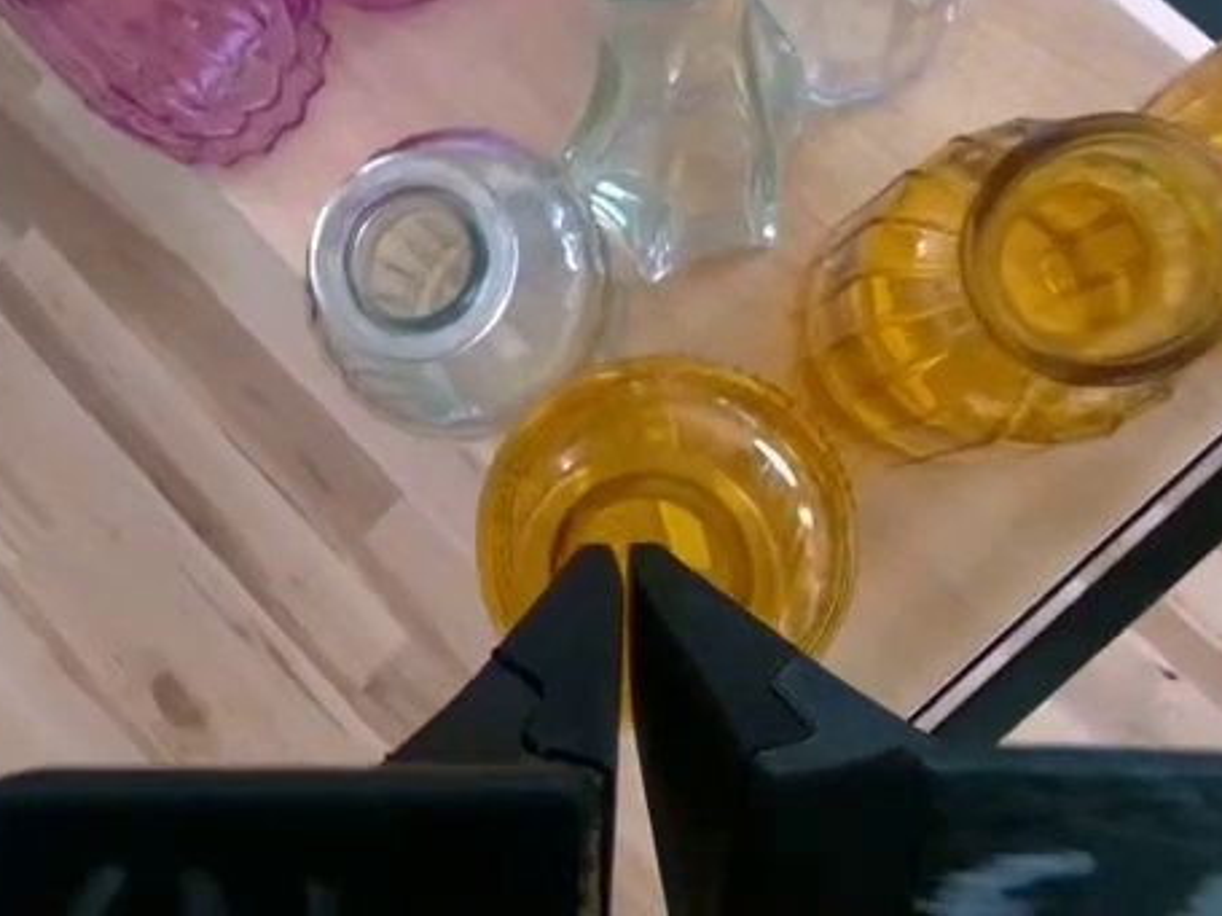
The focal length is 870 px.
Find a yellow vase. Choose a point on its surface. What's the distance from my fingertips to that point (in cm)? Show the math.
Where the fingertips would meet: at (618, 582), depth ≈ 10.9 cm
Yellow vase: at (1035, 275), depth ≈ 12.1 cm
Forward = object depth − fingertip depth = 12.1 − 10.9 = 1.2 cm
Right of the fingertips ≈ 6.0 cm
Down from the fingertips ≈ -4.1 cm
Distance = √(forward² + right² + down²) = √(1.2² + 6.0² + (-4.1)²) = 7.4 cm
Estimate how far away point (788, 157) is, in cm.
22.7
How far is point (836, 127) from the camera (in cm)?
22.5
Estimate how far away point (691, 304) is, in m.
0.231
